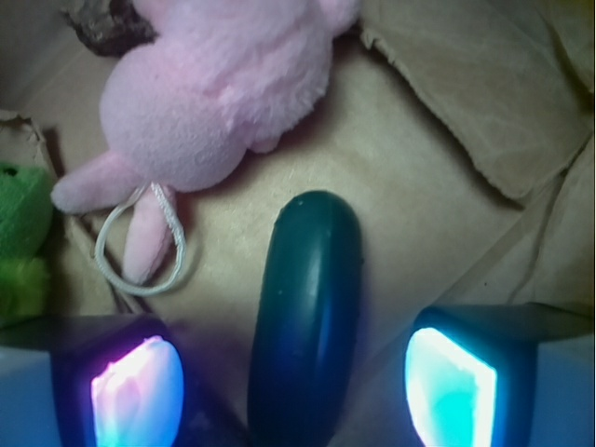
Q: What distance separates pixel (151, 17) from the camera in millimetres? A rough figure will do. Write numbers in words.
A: seventy-two millimetres
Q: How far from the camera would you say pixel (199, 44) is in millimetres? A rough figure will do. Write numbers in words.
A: sixty-five millimetres
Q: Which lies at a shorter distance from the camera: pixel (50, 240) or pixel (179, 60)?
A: pixel (179, 60)
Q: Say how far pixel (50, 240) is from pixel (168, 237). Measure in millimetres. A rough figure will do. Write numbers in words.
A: forty-six millimetres
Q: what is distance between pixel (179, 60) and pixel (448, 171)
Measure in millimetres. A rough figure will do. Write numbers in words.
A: eighty millimetres
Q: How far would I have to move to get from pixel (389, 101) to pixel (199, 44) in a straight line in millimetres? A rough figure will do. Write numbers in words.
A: sixty millimetres
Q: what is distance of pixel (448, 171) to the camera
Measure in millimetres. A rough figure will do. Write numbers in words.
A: ninety-two millimetres
